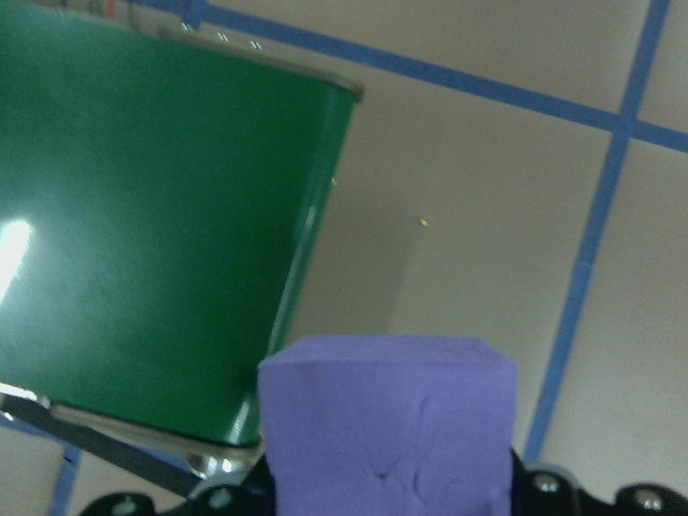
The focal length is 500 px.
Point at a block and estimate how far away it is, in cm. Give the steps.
Pixel: (389, 425)
Endpoints: (262, 425), (513, 425)
Size in the image = 513 - 262 = 251 px
True size ≈ 5.5 cm
Distance = focal length * true size / size in the image = 500 * 5.5 / 251 = 11.0 cm
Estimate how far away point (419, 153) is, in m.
0.265
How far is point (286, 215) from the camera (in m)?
0.200
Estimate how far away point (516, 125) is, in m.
0.265
